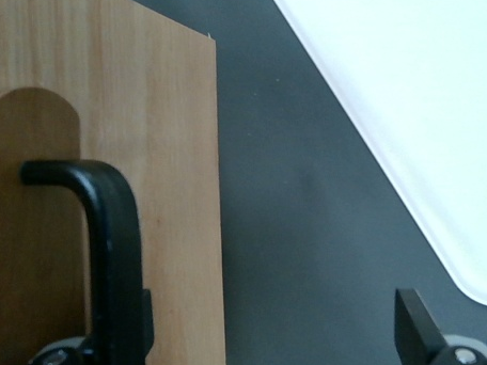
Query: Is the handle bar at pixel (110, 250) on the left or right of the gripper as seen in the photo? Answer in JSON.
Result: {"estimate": "left"}
